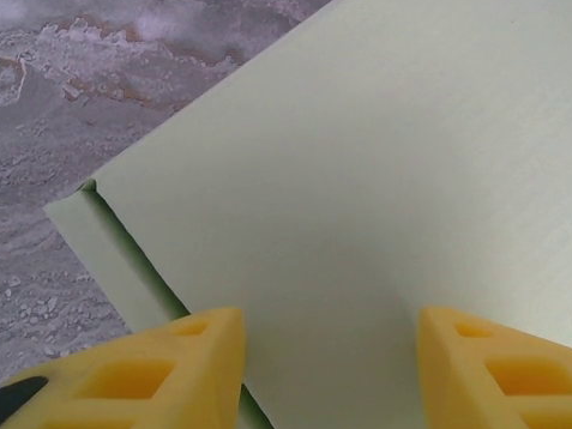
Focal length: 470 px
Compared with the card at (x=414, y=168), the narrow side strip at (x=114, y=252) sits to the left in the photo.
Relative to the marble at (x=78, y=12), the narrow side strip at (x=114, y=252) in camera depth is closer.
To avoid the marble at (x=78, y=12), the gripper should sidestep right.
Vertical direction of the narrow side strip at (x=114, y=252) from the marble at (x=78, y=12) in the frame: down
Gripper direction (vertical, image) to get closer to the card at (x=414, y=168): up.
